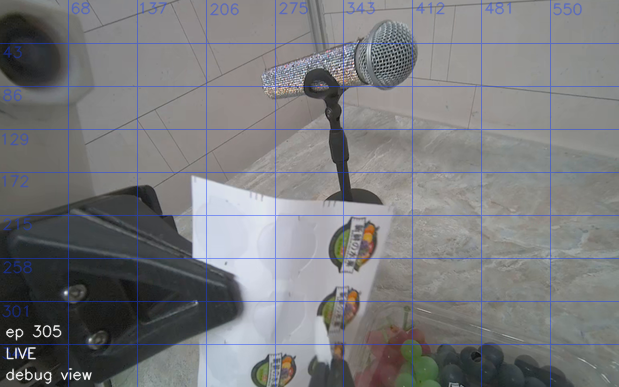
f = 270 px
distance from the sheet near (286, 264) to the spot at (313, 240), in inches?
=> 0.5 inches
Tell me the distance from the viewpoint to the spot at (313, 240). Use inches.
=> 3.5 inches
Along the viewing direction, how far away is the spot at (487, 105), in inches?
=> 20.7 inches
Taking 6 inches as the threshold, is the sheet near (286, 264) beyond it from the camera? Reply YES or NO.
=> NO
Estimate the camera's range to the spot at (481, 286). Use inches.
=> 12.3 inches
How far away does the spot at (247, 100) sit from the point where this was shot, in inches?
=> 26.9 inches
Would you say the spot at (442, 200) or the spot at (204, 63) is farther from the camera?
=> the spot at (204, 63)
